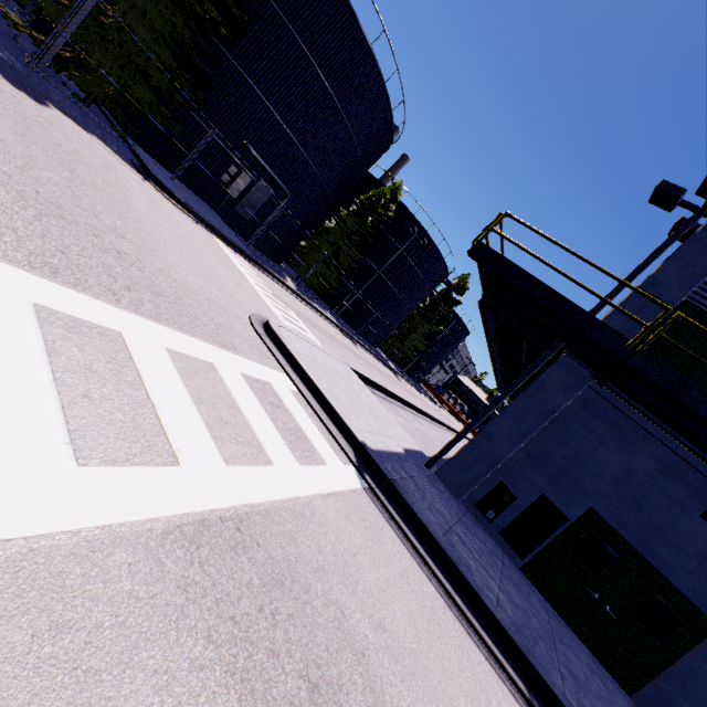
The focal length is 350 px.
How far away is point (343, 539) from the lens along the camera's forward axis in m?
4.21

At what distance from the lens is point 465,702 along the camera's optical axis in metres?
3.63

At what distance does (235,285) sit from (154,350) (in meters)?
6.65

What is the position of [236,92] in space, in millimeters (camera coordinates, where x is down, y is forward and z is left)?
(-12899, 17453, 5754)

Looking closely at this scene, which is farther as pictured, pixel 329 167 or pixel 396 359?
pixel 396 359

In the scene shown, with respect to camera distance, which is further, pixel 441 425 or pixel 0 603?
pixel 441 425

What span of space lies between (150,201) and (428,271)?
31.3 metres

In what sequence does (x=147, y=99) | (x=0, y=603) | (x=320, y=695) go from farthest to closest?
(x=147, y=99)
(x=320, y=695)
(x=0, y=603)

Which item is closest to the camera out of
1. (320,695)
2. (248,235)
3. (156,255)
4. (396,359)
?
(320,695)

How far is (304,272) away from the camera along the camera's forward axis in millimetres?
28531

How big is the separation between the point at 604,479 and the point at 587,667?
3.90 metres

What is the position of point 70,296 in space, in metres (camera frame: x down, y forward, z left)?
(-0.61, 3.76, 3.02)

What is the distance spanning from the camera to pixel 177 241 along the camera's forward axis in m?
9.15

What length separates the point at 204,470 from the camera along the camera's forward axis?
3299 mm

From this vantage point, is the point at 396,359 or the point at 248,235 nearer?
the point at 248,235

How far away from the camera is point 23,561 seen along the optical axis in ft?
5.80

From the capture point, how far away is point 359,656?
9.82 ft

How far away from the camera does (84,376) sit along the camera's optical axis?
3.04 metres

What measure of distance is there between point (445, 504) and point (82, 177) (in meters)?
10.6

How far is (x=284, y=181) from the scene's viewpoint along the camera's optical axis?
68.4ft

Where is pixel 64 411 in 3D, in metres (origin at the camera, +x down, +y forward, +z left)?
(0.43, 2.62, 2.14)

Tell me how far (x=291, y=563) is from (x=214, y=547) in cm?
83

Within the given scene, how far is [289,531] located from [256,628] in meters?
1.10
